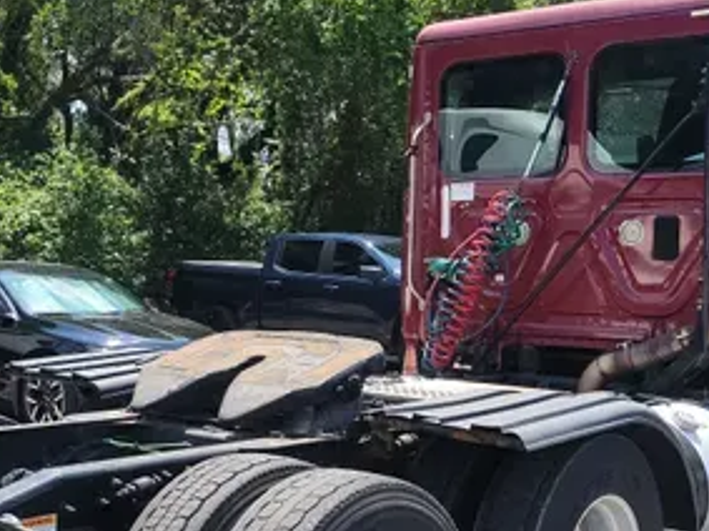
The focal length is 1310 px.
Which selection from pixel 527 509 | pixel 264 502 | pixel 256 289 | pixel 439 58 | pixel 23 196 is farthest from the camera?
pixel 23 196

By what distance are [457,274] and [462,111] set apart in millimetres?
912

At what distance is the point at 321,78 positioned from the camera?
20.1 m

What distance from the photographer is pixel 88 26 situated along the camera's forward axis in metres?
19.1

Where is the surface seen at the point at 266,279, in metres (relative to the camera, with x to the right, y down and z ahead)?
(-1.04, 0.17, 15.44)

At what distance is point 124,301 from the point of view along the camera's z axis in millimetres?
11814

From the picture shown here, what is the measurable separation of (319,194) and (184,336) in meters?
10.6

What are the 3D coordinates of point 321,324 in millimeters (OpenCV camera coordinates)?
(-378, 680, 15000)

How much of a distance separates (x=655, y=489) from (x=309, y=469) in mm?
1724

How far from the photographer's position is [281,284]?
1532 centimetres

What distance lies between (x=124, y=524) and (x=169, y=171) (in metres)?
17.0

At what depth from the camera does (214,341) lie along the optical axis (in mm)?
5301

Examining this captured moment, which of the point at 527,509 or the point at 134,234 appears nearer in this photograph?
the point at 527,509

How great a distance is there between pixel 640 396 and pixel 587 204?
104cm

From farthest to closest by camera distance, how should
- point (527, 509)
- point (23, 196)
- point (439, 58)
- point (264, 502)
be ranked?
point (23, 196) > point (439, 58) > point (527, 509) > point (264, 502)

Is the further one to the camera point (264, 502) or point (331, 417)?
point (331, 417)

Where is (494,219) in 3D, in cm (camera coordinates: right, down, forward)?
(72, -23, 683)

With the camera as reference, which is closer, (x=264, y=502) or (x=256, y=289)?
(x=264, y=502)

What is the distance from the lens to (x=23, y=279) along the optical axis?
11.4 metres

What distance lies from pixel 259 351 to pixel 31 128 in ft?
58.5

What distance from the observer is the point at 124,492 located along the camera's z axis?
13.1 feet

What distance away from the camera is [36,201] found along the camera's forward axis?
59.6ft

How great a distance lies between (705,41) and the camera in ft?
21.0
